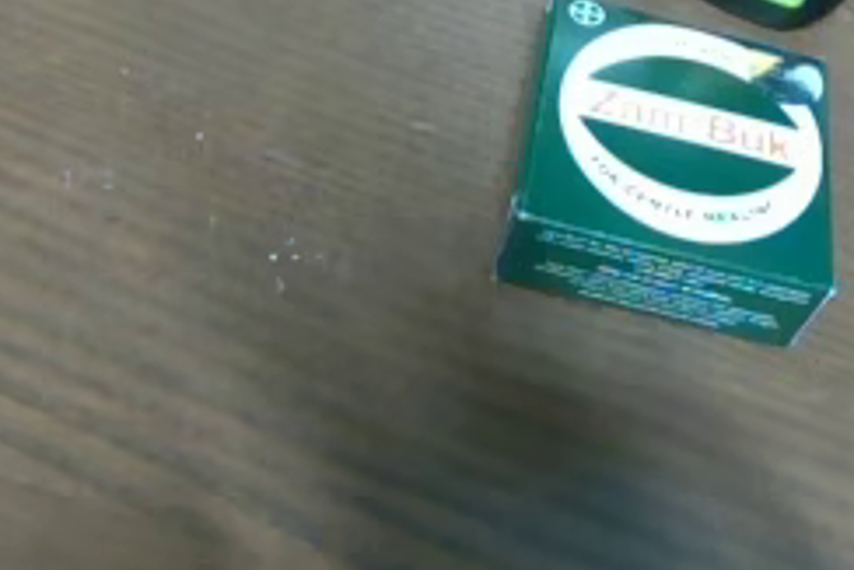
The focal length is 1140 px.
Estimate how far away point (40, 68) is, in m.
0.24
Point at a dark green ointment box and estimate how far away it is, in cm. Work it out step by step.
Pixel: (673, 201)
Opposite edges: (525, 134), (829, 206)
Size in pixels = sqrt((829 - 525)**2 + (206 - 134)**2) = 312 px
Physical size ~ 6.3 cm
Distance = focal length * physical size / size in pixels = 1140 * 6.3 / 312 = 23.0 cm
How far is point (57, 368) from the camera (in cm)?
20.8
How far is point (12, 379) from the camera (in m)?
0.20
